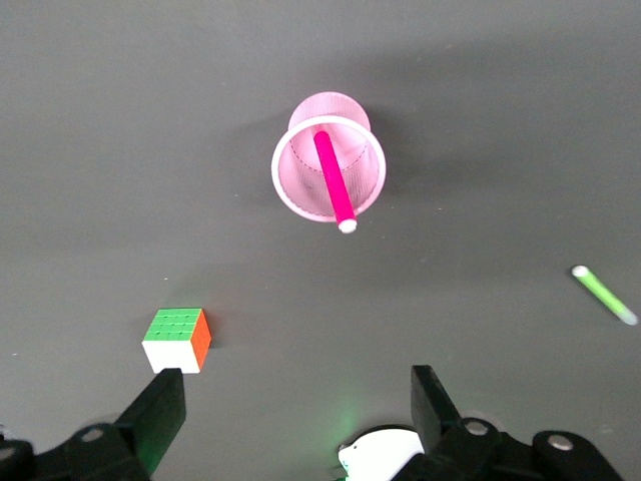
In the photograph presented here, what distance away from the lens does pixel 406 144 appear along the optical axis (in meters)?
0.394

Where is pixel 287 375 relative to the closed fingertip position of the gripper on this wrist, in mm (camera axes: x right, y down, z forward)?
(-44, 138, 431)

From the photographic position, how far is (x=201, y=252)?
1.544ft

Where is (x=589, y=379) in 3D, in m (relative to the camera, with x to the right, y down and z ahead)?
(0.406, 0.206, 0.588)

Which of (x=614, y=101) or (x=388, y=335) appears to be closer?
(x=614, y=101)

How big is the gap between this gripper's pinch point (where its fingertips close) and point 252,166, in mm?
292

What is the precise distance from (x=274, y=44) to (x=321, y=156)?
111mm

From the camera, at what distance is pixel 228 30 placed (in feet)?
1.112

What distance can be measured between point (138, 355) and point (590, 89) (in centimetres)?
64.7

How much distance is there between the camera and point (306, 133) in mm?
383

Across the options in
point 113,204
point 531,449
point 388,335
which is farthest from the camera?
point 388,335

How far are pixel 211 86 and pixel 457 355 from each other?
47.5cm

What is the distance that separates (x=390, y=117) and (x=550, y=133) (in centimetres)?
16.3

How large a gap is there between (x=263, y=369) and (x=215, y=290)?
16.4 centimetres

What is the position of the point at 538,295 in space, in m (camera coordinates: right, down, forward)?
(0.278, 0.065, 0.499)

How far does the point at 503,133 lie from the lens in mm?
387

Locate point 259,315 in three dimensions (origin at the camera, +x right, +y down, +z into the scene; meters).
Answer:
(-0.086, 0.095, 0.527)

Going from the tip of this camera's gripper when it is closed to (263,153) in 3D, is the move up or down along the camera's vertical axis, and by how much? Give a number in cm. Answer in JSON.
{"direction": "up", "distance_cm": 15.6}

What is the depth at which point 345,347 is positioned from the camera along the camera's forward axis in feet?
1.830

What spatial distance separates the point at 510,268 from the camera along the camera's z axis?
0.477 meters

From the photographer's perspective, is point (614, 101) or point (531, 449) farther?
point (614, 101)

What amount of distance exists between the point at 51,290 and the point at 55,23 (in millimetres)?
329

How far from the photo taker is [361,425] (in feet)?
2.180

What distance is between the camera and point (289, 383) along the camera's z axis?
606mm

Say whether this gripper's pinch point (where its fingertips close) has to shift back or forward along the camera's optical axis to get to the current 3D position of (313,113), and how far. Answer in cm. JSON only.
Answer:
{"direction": "forward", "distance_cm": 14.2}

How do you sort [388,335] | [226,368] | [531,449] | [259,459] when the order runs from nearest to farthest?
1. [531,449]
2. [388,335]
3. [226,368]
4. [259,459]

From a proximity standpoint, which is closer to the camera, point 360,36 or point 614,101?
point 360,36
